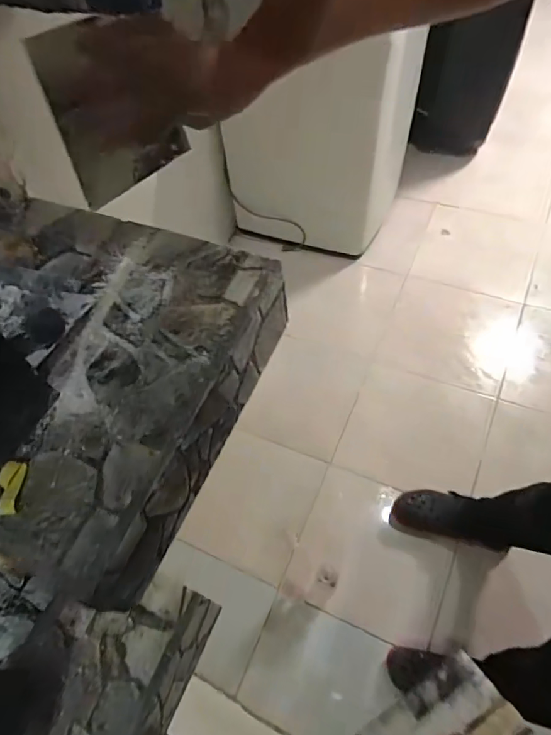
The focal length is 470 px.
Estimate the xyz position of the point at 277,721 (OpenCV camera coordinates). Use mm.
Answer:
(1, 883, 1107)

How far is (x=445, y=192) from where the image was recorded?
2106 millimetres

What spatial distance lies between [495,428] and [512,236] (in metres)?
0.842

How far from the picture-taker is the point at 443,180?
215.4 centimetres

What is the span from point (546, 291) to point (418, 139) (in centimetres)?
84.8

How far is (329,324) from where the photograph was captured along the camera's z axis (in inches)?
66.79

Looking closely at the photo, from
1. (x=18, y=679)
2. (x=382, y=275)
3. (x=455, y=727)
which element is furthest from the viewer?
(x=382, y=275)

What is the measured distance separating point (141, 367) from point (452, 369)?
1.440 metres

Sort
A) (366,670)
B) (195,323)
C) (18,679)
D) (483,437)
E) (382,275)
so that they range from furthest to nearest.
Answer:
1. (382,275)
2. (483,437)
3. (366,670)
4. (18,679)
5. (195,323)

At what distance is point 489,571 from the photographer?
49.94 inches

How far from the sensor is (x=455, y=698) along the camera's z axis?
1.858 feet

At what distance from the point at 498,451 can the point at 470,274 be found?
69.5 centimetres

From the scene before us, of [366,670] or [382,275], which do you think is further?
[382,275]

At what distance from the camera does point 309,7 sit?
1.275ft

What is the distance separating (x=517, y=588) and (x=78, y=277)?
1288mm

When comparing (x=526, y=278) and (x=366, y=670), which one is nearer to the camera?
(x=366, y=670)

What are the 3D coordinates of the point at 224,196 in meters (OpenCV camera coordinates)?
(-0.220, -0.680, 1.950)

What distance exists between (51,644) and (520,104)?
248.6 centimetres

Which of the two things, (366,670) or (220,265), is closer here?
(220,265)

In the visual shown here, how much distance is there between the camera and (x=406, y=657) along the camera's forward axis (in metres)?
1.195

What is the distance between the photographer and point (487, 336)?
1.729 m

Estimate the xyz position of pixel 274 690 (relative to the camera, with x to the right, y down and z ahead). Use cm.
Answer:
(-0.8, 82.7, 114.2)

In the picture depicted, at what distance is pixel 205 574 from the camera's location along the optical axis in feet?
4.110
